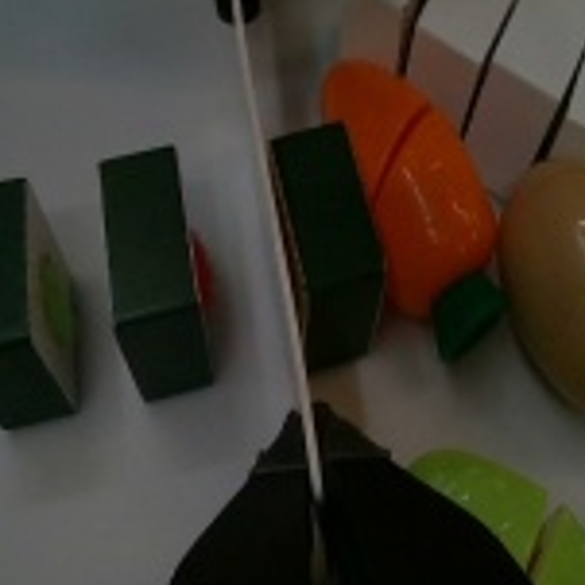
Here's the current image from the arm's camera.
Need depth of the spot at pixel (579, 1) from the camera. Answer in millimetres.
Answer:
About 207 mm.
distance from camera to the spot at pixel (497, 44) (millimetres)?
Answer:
About 204 mm.
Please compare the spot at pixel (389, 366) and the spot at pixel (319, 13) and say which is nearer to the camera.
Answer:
The spot at pixel (389, 366).
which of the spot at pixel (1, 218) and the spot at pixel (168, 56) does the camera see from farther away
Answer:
The spot at pixel (168, 56).
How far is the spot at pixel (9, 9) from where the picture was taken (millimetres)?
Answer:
About 257 mm.
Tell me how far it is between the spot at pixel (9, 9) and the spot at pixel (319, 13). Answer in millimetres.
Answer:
About 126 mm.
